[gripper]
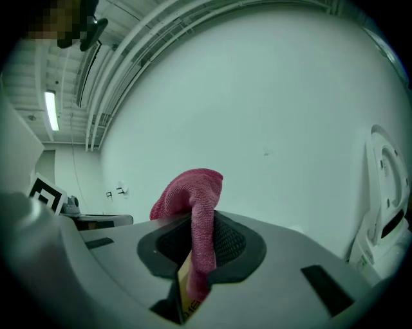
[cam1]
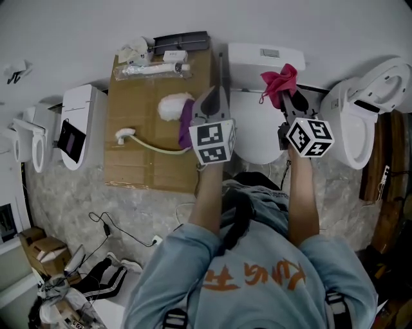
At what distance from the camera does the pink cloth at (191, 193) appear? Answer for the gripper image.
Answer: around 92 mm
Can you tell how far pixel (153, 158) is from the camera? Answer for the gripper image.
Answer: around 818 mm
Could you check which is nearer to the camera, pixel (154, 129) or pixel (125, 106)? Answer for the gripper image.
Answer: pixel (154, 129)
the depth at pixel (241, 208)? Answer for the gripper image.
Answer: around 484 mm
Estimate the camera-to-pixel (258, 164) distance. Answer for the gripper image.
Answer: around 443 mm
